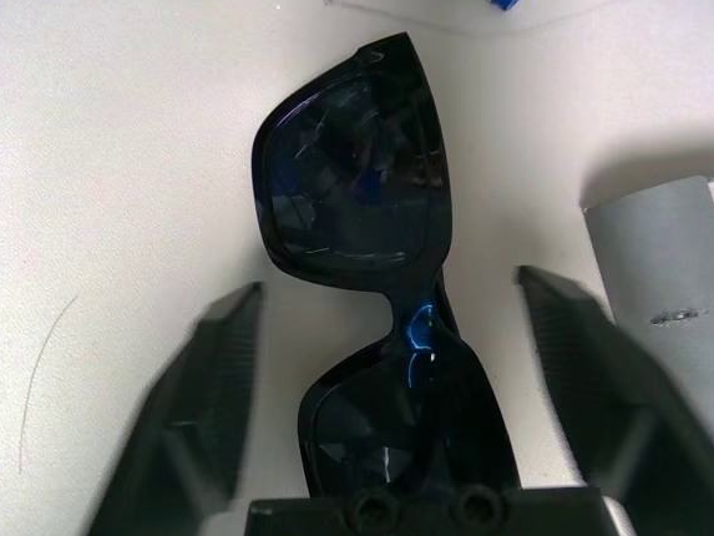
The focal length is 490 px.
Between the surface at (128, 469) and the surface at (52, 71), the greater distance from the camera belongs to the surface at (52, 71).
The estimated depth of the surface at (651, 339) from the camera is 14.2cm.
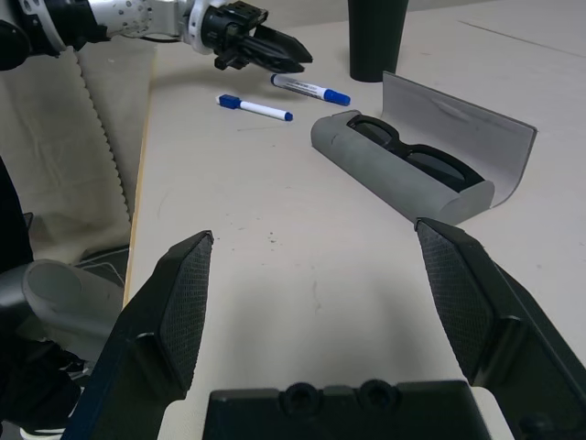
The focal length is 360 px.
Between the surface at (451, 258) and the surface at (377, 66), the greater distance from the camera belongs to the surface at (377, 66).
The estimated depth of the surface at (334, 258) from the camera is 22.6cm.
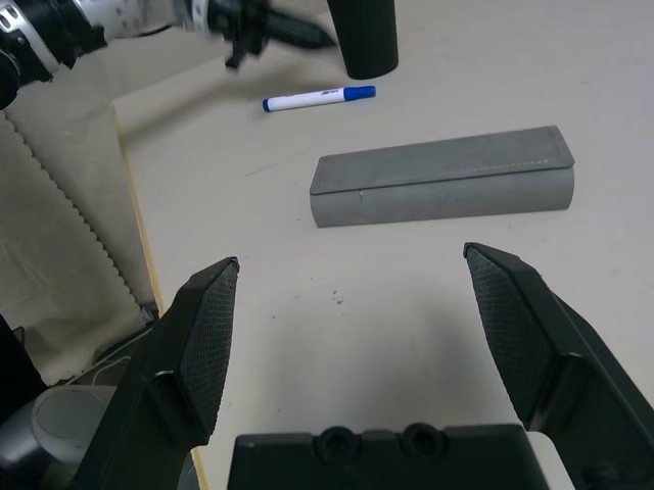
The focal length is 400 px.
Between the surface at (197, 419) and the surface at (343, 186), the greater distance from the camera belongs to the surface at (343, 186).
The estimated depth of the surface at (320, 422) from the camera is 17.2cm.
